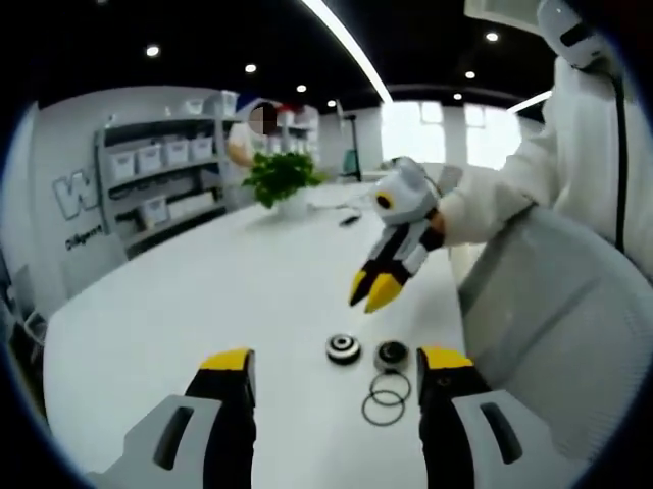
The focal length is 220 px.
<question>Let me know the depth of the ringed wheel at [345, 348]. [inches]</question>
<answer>9.4 in</answer>
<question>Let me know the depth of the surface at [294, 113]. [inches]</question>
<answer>140.9 in</answer>
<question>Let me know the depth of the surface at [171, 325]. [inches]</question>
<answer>12.1 in</answer>
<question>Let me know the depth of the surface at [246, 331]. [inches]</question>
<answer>11.9 in</answer>
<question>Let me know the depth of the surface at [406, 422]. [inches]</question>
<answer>6.0 in</answer>
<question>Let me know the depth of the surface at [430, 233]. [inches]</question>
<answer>9.6 in</answer>
